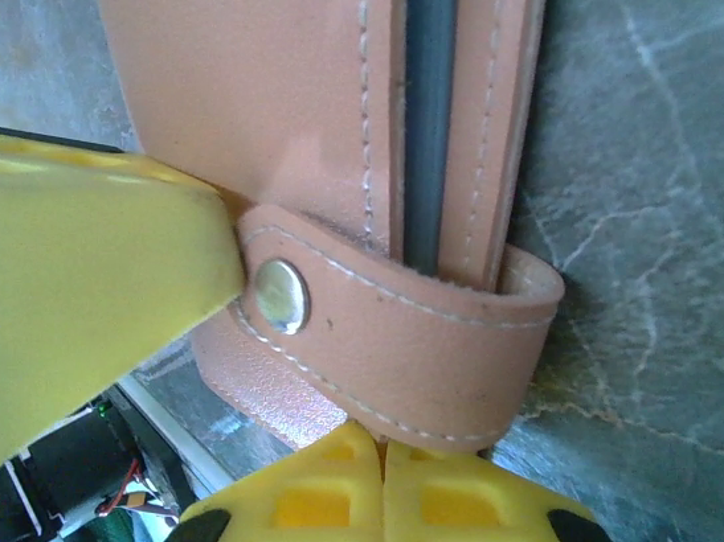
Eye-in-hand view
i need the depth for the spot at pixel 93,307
6 centimeters

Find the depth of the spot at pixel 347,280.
6 centimeters

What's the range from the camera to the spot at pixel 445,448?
6 centimeters

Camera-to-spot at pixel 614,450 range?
7 centimeters

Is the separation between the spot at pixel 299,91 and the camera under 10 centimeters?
yes

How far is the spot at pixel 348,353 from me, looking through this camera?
6 centimeters

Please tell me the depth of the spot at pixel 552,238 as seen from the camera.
6 centimeters

